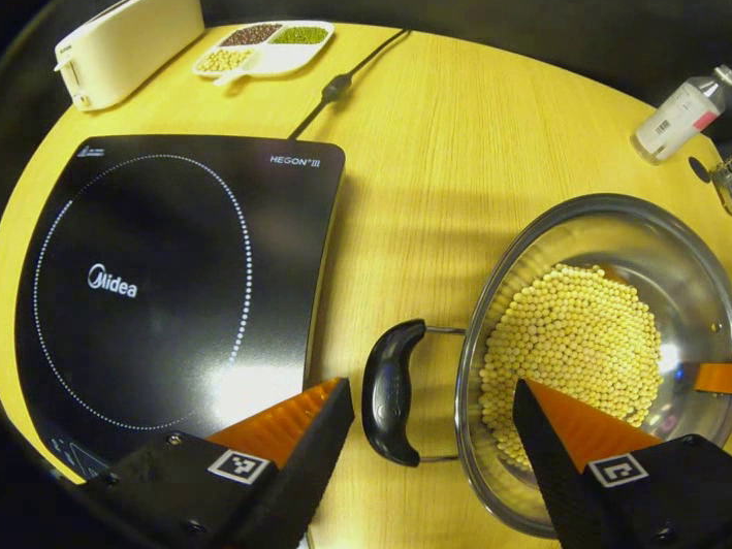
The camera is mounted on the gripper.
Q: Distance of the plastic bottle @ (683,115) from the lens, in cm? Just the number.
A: 18.3
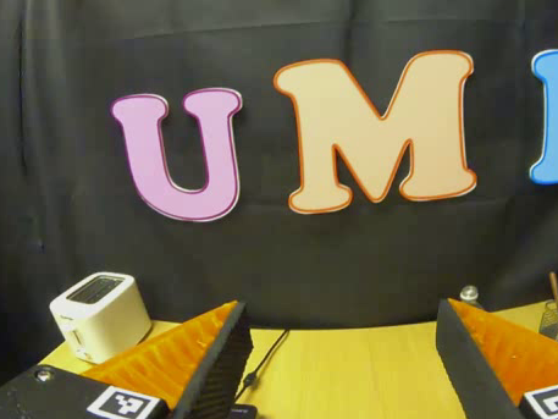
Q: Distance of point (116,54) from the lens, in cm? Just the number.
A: 71.3
